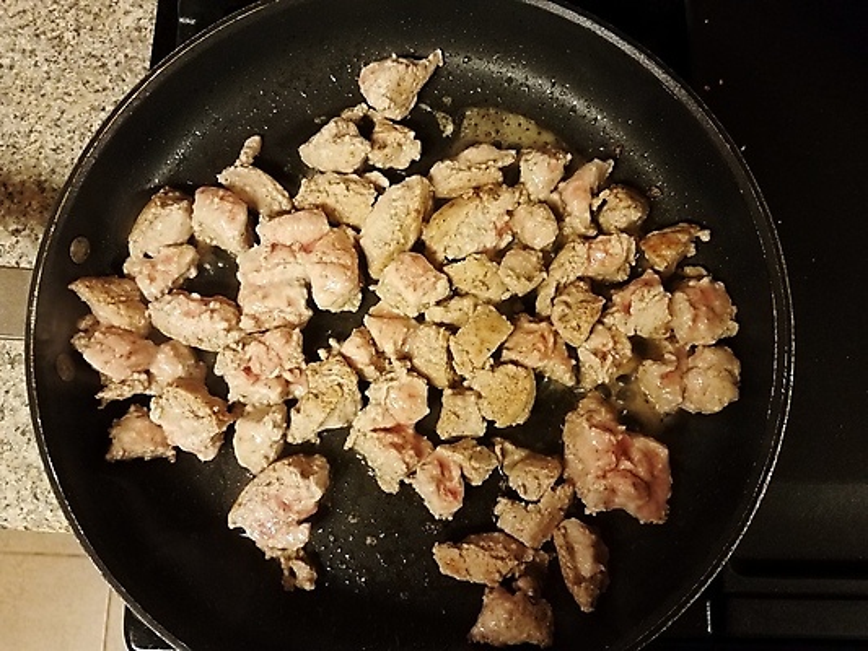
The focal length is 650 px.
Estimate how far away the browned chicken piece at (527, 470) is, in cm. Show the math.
Edges: (494, 446), (562, 471)
Actual size ≈ 3.2 cm
Size in pixels = √((562 - 494)² + (471 - 446)²) = 72 px
Depth = focal length · actual size / size in pixels = 650 · 3.2 / 72 = 28.9 cm
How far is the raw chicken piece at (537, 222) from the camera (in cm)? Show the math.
Edges: (535, 201), (535, 249)
Actual size ≈ 2.3 cm
Size in pixels = 249 - 201 = 48 px
Depth = focal length · actual size / size in pixels = 650 · 2.3 / 48 = 31.1 cm
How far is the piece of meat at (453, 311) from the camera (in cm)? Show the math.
Edges: (425, 321), (478, 298)
Actual size ≈ 2.6 cm
Size in pixels = √((478 - 425)² + (321 - 298)²) = 58 px
Depth = focal length · actual size / size in pixels = 650 · 2.6 / 58 = 29.1 cm
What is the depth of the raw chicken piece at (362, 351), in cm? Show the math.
Edges: (349, 335), (381, 374)
Actual size ≈ 2.3 cm
Size in pixels = √((381 - 349)² + (374 - 335)²) = 50 px
Depth = focal length · actual size / size in pixels = 650 · 2.3 / 50 = 29.9 cm
